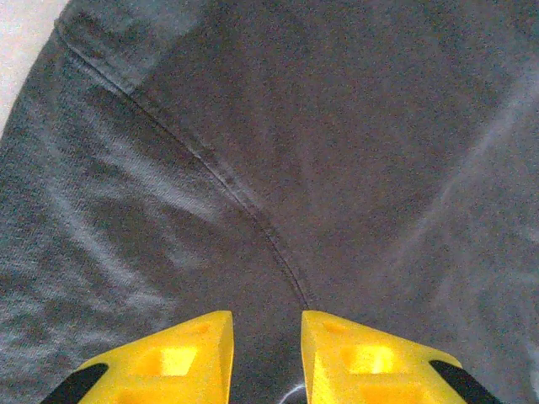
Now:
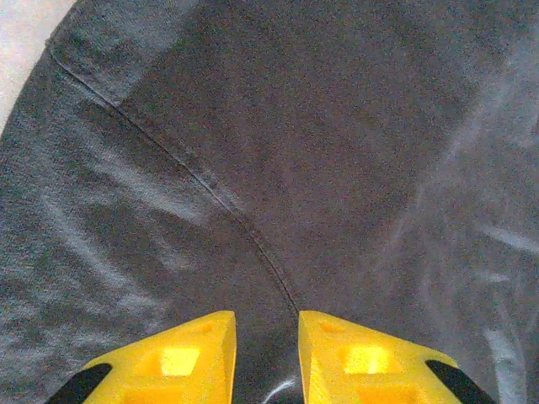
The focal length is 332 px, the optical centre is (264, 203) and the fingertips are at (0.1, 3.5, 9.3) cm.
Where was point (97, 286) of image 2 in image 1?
[103, 283]
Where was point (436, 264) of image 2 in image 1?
[459, 264]
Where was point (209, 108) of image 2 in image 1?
[226, 98]
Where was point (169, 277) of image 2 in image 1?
[179, 276]
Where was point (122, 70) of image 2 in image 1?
[135, 54]
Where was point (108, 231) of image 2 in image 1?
[117, 225]
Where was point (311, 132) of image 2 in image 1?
[332, 126]
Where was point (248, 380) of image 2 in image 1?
[256, 384]
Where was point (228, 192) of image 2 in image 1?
[245, 187]
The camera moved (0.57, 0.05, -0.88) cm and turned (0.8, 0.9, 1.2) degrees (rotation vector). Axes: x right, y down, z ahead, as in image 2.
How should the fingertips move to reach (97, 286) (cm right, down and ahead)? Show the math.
Match in image 1: (103, 283)
Lens distortion: small
Corrected for the turn = (103, 283) rotated by (-0.8, -0.9, -1.2) degrees = (98, 292)
Shift in y = 292 − 286 = 6 px, too small to triangulate
Estimated depth ≈ 15.0 cm
Right of the camera = (x − centre x) × depth ÷ focal length = (97 − 264) × 15.0 ÷ 332 = -7.5 cm
Down from the camera = (y − centre y) × depth ÷ focal length = (286 − 203) × 15.0 ÷ 332 = 3.8 cm
Offset = (right, down, depth) − fingertips = (-7.5, 3.8, 15.0) − (0.1, 3.5, 9.3) = (-7.6, 0.3, 5.7) cm
Between the fingers? no
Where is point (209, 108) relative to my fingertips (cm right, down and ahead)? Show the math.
Match in image 1: (226, 98)
Lens distortion: small
Corrected for the turn = (226, 98) rotated by (-0.8, -0.9, -1.2) degrees = (219, 104)
Shift in x = 219 − 209 = 10 px
Pixels from centre = 219 − 264 = -45 px
Depth = (focal length × move right − pixels from centre × move ahead) ÷ shift = (332 × 0.57 − (-45) × (-0.88)) ÷ 10 = (189.24 − 39.6) ÷ 10 = 149.64 ÷ 10 = 15.0 cm
Right of the camera = (x − centre x) × depth ÷ focal length = (209 − 264) × 15.0 ÷ 332 = -2.5 cm
Down from the camera = (y − centre y) × depth ÷ focal length = (108 − 203) × 15.0 ÷ 332 = -4.3 cm
Offset = (right, down, depth) − fingertips = (-2.5, -4.3, 15.0) − (0.1, 3.5, 9.3) = (-2.6, -7.8, 5.7) cm
Between the fingers? no
